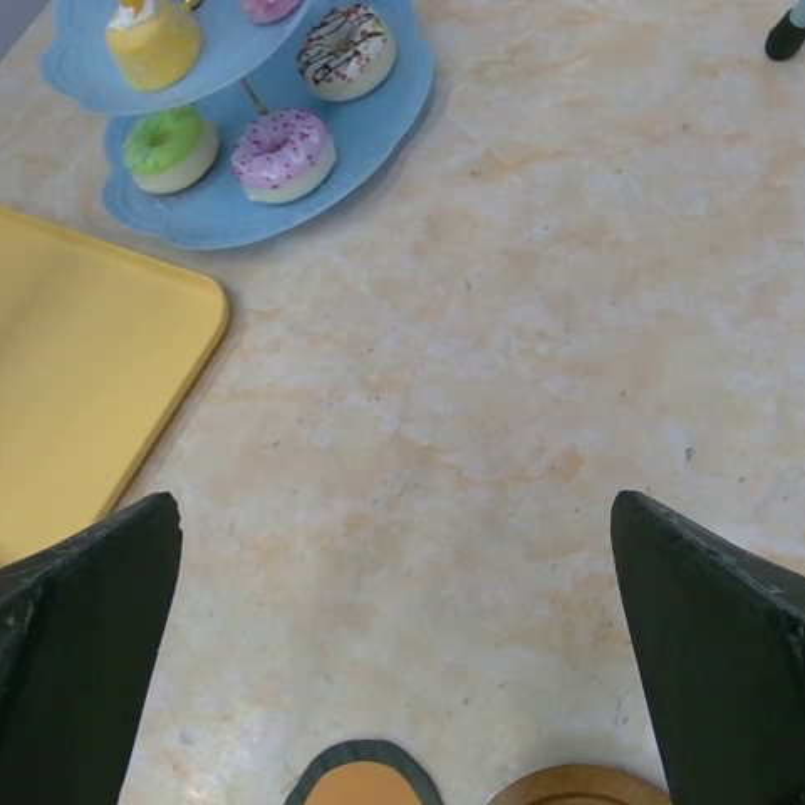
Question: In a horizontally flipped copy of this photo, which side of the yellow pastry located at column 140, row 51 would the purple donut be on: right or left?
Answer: left

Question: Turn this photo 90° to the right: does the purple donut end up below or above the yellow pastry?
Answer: below

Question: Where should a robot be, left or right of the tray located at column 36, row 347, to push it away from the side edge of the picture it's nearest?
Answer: left

